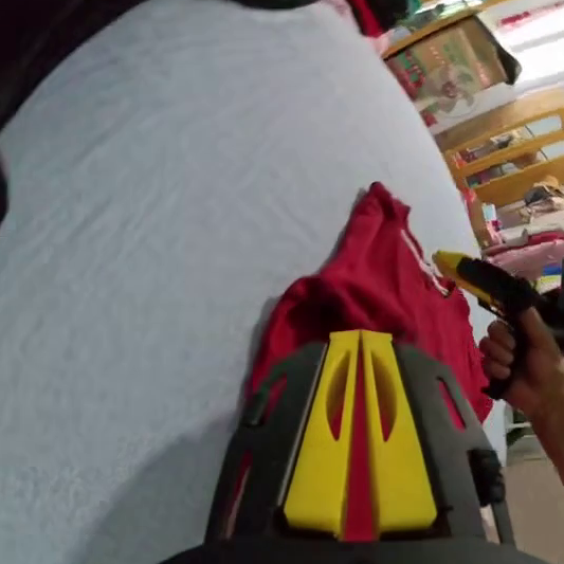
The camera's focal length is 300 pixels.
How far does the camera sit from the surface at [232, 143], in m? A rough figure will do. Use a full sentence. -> The z-distance from the camera to the surface at [232, 143] is 0.23 m.
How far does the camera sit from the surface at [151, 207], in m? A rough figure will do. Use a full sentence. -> The z-distance from the camera to the surface at [151, 207] is 0.17 m.
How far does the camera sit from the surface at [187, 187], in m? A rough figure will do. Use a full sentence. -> The z-distance from the camera to the surface at [187, 187] is 0.19 m.
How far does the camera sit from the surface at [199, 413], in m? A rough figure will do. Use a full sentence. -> The z-distance from the camera to the surface at [199, 413] is 0.14 m.
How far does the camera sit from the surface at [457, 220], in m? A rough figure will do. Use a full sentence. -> The z-distance from the camera to the surface at [457, 220] is 0.66 m.
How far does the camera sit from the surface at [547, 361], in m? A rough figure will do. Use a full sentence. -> The z-distance from the camera to the surface at [547, 361] is 0.19 m.
